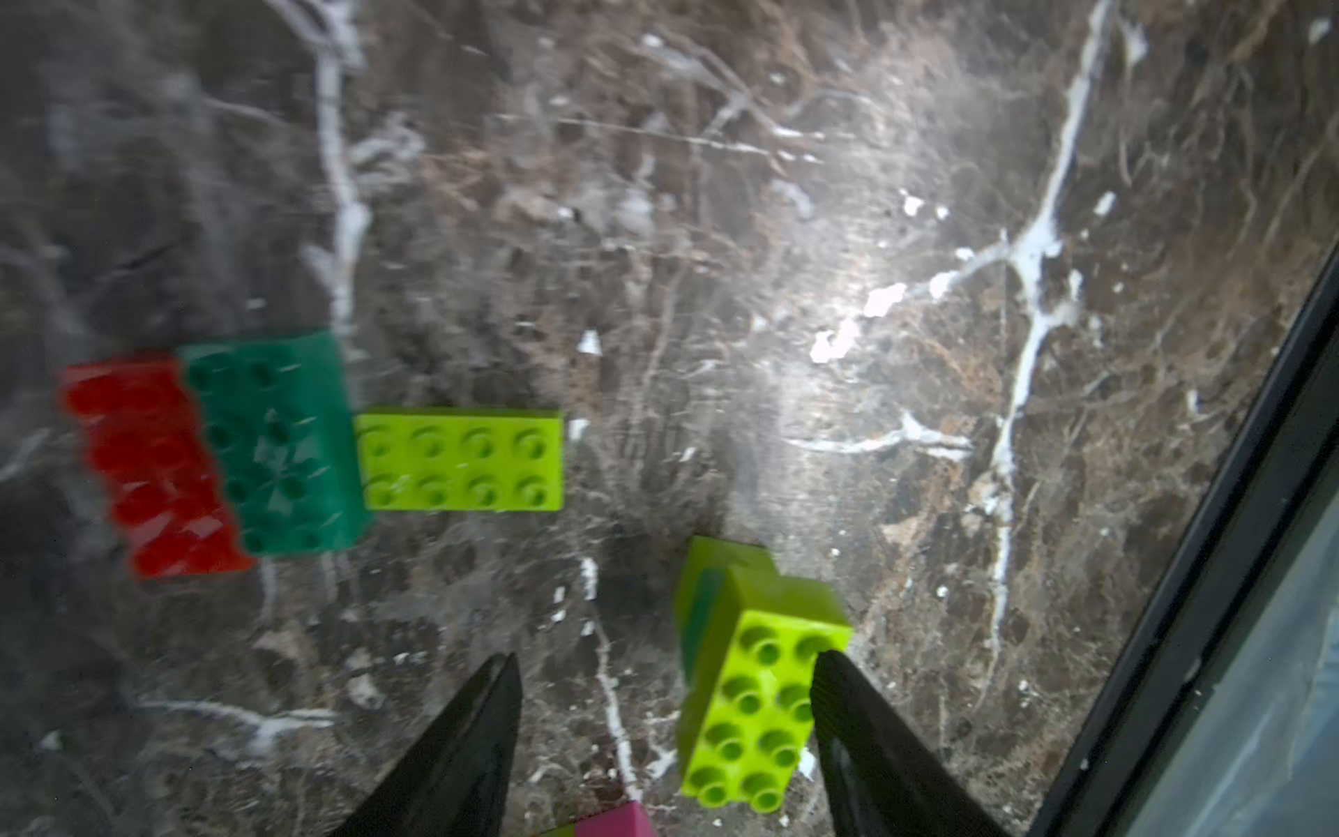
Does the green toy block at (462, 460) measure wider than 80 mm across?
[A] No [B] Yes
[A] No
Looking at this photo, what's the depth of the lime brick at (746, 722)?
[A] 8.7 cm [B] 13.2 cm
[B] 13.2 cm
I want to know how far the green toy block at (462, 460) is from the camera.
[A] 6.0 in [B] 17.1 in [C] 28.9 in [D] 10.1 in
[A] 6.0 in
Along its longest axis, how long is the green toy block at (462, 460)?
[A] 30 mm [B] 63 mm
[B] 63 mm
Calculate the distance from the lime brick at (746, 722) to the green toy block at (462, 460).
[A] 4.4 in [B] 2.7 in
[A] 4.4 in
